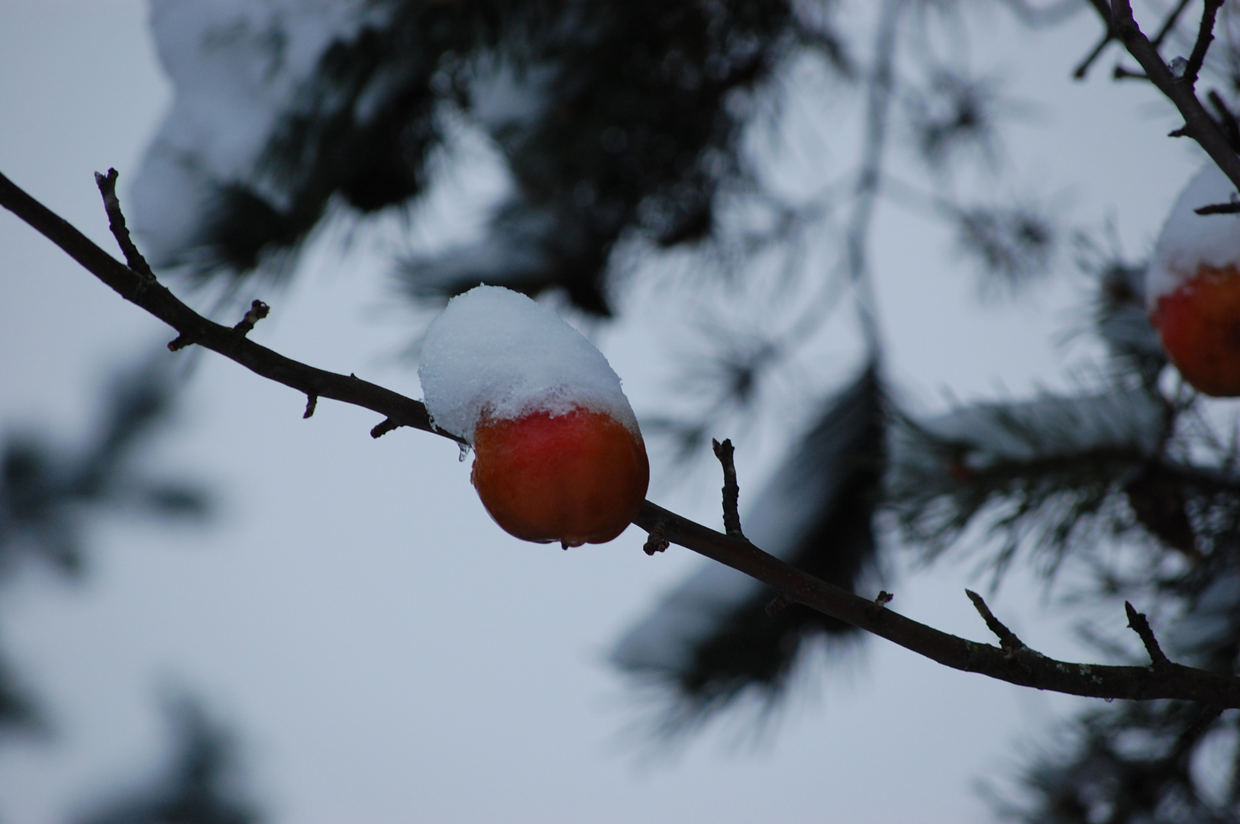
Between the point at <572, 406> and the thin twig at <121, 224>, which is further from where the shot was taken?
point at <572, 406>

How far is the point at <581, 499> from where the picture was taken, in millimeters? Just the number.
351

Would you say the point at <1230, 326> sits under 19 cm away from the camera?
nope

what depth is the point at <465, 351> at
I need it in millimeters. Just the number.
371

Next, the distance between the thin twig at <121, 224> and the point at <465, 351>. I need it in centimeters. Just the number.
11.5

